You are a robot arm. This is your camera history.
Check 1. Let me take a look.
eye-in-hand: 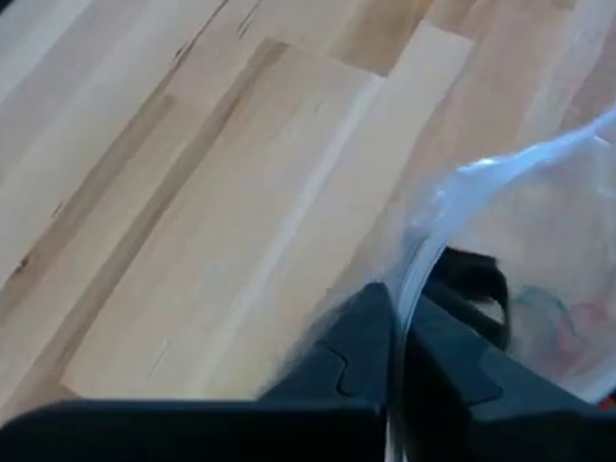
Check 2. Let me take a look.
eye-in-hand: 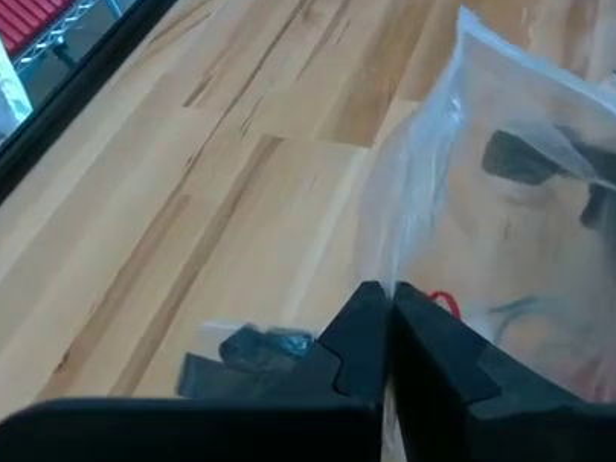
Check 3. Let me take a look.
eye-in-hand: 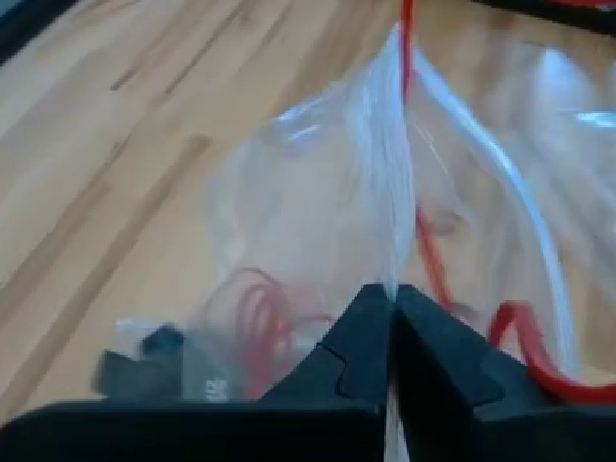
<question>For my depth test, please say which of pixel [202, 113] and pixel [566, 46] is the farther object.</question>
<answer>pixel [566, 46]</answer>
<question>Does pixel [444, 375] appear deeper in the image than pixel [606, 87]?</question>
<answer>no</answer>
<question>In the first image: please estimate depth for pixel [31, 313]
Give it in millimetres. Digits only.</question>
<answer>275</answer>
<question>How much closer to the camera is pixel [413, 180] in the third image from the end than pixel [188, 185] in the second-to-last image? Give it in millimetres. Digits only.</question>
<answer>85</answer>
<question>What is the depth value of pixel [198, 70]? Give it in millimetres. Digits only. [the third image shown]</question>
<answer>428</answer>
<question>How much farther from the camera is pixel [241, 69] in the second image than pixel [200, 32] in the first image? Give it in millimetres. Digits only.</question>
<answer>96</answer>
